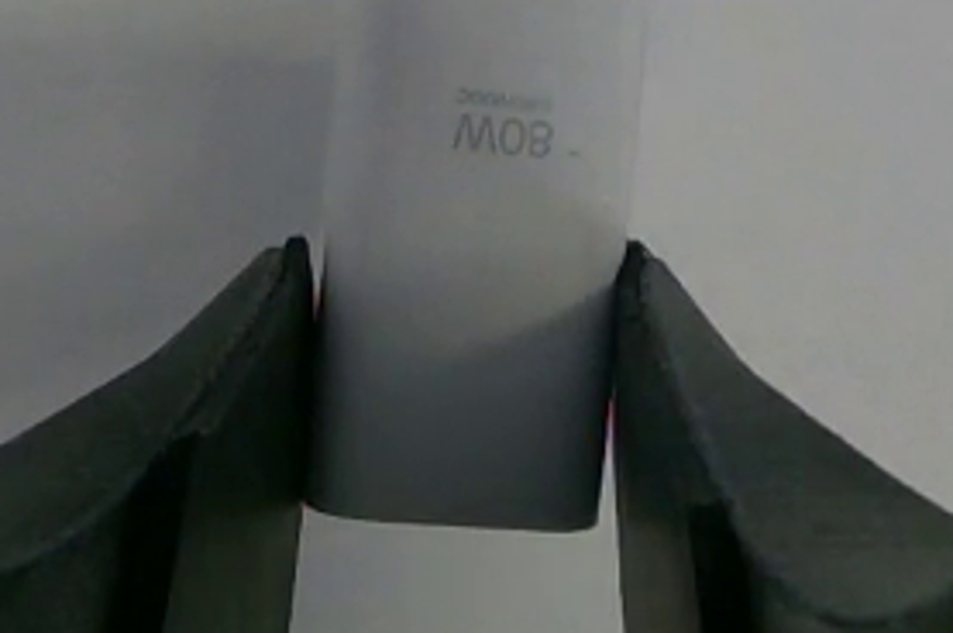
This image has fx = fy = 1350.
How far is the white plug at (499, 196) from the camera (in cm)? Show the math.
Actual size: about 3.1 cm
Endpoints: (327, 179), (628, 209)
Size in pixels = sqrt((628 - 327)^2 + (209 - 179)^2) = 302 px
Distance = focal length * actual size / size in pixels = 1350 * 3.1 / 302 = 13.9 cm
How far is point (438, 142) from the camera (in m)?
0.134
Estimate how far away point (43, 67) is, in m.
0.221
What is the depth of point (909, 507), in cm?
8.1
